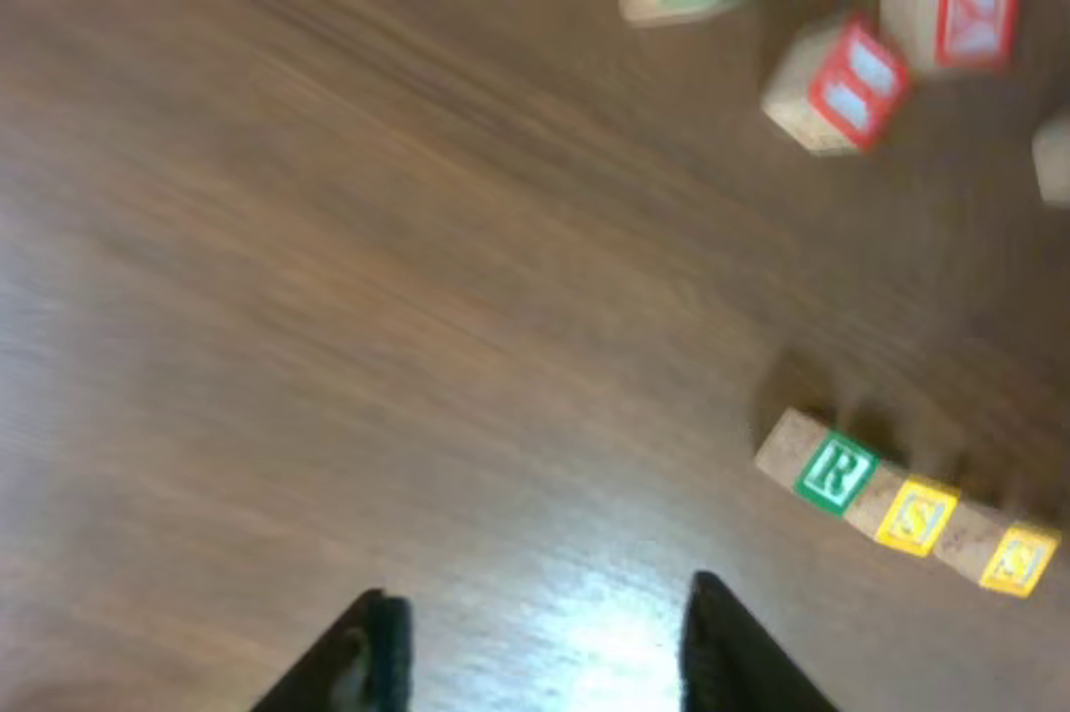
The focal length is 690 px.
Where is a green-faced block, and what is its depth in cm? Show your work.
Pixel: (842, 465)
Edges: (816, 503), (856, 444)
Span in the image = √((856 − 816)² + (503 − 444)²) = 71 px
True span ≈ 3.0 cm
Distance = focal length × true span ÷ span in the image = 690 × 3.0 ÷ 71 = 29.2 cm
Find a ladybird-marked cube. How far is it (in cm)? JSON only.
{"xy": [838, 87], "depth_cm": 23.8}
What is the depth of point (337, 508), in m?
0.281
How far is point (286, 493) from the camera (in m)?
0.276
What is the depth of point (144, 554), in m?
0.272
